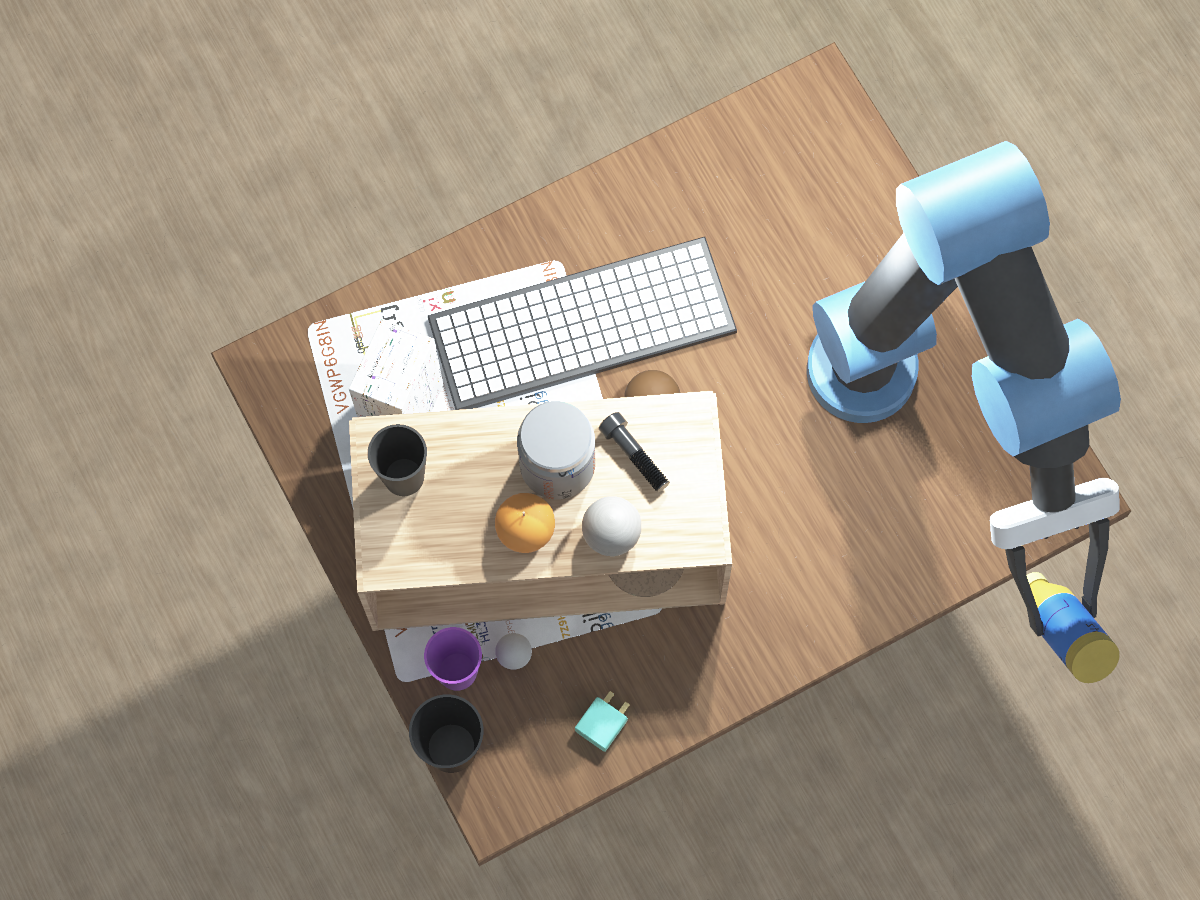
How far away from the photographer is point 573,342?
3.022 meters

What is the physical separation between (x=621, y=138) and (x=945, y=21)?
0.591m

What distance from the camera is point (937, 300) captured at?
2556mm

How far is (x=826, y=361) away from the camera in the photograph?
2991mm

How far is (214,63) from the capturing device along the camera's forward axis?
4181mm

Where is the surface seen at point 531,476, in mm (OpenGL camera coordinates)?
(-76, -29, -2729)

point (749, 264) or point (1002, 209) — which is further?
point (749, 264)

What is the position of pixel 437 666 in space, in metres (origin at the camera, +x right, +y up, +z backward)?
(-0.190, -0.253, -2.894)

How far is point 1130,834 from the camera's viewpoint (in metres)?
3.774

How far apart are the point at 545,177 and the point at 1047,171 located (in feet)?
2.739

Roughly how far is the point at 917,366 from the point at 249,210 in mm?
1499

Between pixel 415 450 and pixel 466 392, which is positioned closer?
pixel 415 450

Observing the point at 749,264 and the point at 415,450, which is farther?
the point at 749,264

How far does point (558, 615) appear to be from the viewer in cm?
292.7

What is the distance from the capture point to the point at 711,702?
114.15 inches

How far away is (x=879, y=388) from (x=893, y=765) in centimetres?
101.1

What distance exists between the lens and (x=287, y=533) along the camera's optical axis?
3.928 m
